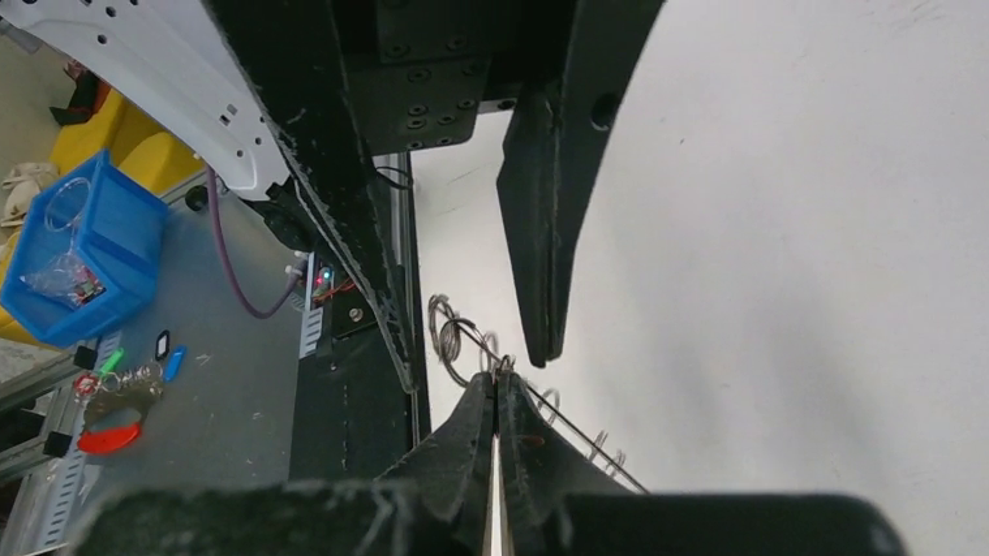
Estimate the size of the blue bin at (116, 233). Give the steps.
True size ≈ 24.6 cm
Opposite edges: (23, 324), (147, 190)
Size in the image = √((147 - 23)² + (324 - 190)²) = 183 px
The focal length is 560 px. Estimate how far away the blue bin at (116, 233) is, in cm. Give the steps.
Depth = focal length · true size / size in the image = 560 · 24.6 / 183 = 75.3 cm
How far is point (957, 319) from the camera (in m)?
0.336
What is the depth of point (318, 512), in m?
0.033
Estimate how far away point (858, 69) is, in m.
0.446
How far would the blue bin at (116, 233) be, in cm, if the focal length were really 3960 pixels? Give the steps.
Depth = focal length · true size / size in the image = 3960 · 24.6 / 183 = 532.3 cm
